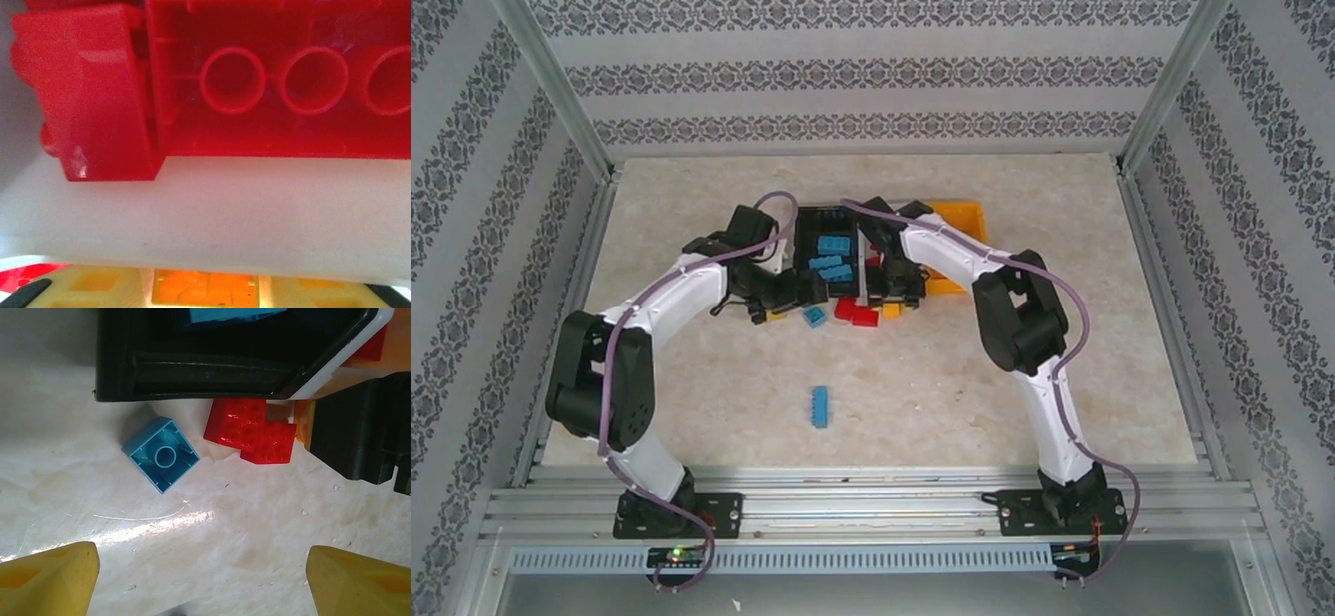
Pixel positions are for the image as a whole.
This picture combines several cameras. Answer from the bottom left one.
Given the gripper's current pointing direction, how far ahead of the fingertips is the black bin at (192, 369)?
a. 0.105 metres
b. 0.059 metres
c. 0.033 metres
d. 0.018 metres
b

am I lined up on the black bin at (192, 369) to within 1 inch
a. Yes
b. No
b

